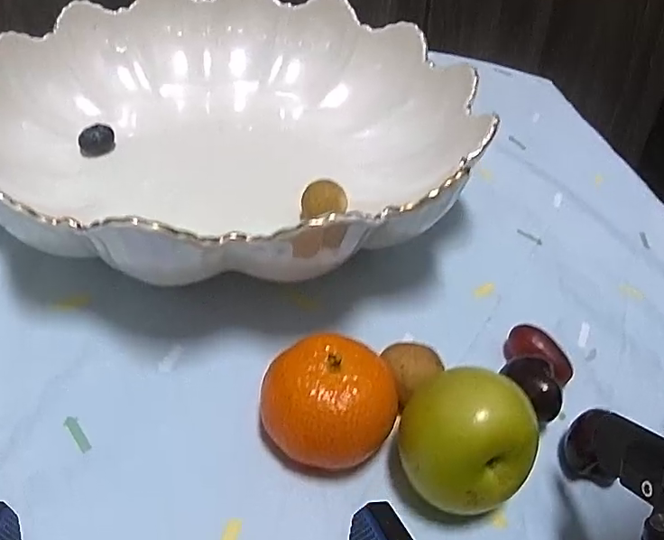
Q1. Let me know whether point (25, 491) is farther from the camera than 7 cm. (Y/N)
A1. Y.

